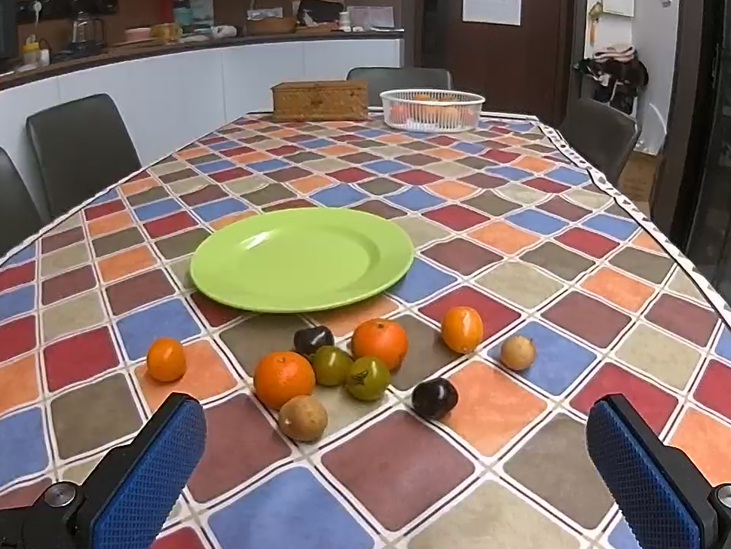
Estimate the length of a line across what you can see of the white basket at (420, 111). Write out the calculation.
Actual size ≈ 23.5 cm
Edges: (383, 108), (479, 113)
Size in pixels = √((479 - 383)² + (113 - 108)²) = 96 px
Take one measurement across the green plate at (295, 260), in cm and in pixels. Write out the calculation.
Actual size ≈ 21.8 cm
Edges: (191, 265), (413, 254)
Size in pixels = √((413 - 191)² + (265 - 254)²) = 222 px
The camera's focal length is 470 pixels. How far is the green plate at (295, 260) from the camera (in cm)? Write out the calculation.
Depth = focal length × actual size / size in pixels = 470 × 21.8 / 222 = 46.2 cm
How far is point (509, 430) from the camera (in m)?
0.27
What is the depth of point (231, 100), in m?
2.18
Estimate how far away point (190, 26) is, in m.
2.21
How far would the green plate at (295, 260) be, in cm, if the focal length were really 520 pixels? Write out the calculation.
Depth = focal length × actual size / size in pixels = 520 × 21.8 / 222 = 51.1 cm
